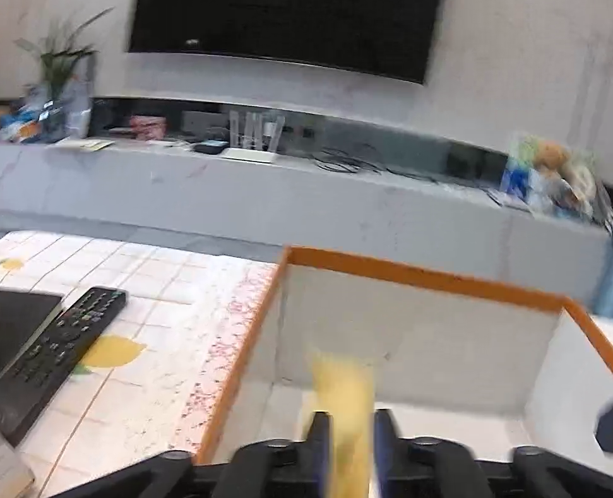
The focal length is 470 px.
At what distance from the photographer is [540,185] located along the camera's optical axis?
1754 mm

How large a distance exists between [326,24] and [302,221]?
767mm

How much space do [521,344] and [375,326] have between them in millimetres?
114

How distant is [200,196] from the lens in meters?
1.770

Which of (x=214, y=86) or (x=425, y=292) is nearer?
(x=425, y=292)

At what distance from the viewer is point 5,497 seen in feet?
0.659

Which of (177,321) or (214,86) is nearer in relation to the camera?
(177,321)

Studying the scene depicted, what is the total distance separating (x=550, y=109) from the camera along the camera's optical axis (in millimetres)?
1756

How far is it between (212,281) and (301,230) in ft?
4.142

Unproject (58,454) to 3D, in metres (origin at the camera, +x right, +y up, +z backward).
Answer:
(-0.167, -0.127, -0.258)

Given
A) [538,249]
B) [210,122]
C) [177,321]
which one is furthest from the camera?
[210,122]

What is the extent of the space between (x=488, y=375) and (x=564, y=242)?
1611 mm

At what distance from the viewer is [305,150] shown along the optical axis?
1931 millimetres

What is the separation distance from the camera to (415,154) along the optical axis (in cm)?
190.3

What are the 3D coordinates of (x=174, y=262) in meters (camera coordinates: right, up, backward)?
(-0.160, -0.013, -0.557)

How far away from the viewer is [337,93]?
6.026ft

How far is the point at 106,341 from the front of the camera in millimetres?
387
